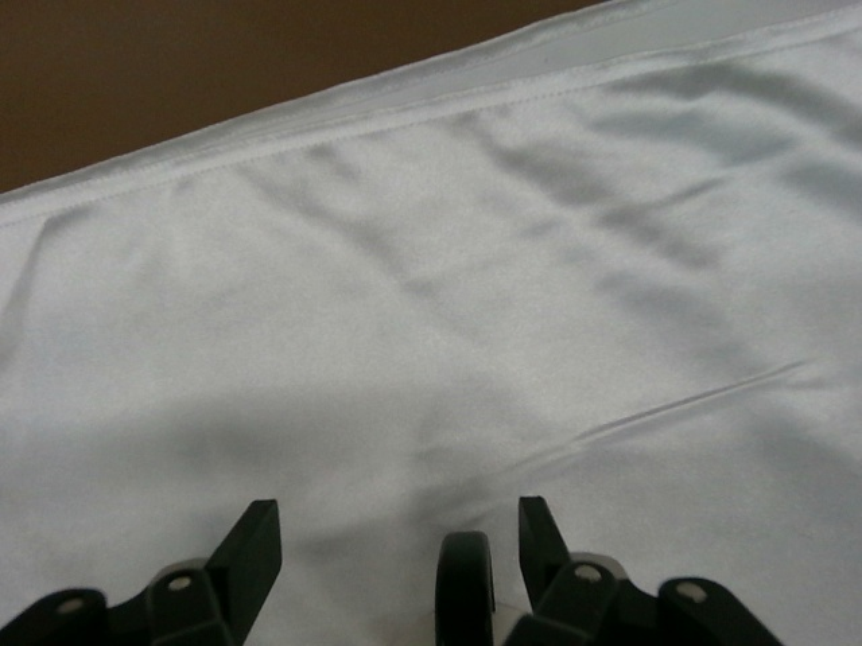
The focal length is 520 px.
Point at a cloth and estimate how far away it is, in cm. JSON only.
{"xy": [567, 285], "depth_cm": 21.4}
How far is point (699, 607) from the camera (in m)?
0.096
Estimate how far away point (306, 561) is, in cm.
21.7
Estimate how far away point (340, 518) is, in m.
0.217
